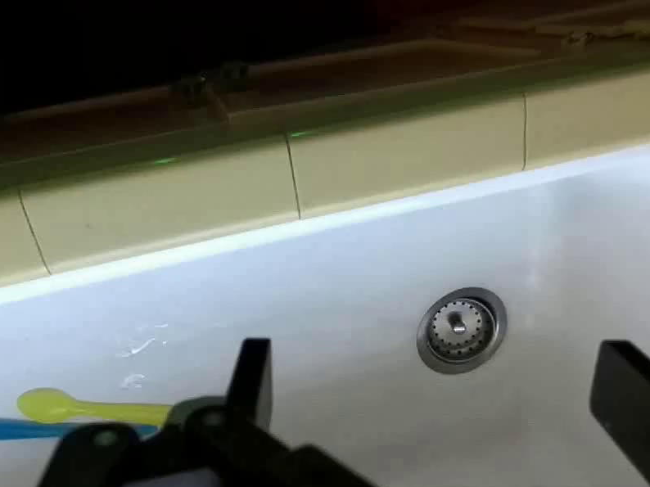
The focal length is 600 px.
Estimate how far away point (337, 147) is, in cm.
36.0
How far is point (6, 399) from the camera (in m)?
0.58
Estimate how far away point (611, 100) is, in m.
0.39
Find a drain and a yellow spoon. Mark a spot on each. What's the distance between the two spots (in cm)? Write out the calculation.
Drain: pixel (462, 322), depth ≈ 67.4 cm
Yellow spoon: pixel (47, 406), depth ≈ 59.0 cm
Offset in the image plane ≈ 43.5 cm
Depth offset = 67.4 - 59.0 = 8.4 cm
Straight-line distance = √(offset in the image plane² + depth offset²) = √(43.5² + 8.4²) = 44.3 cm
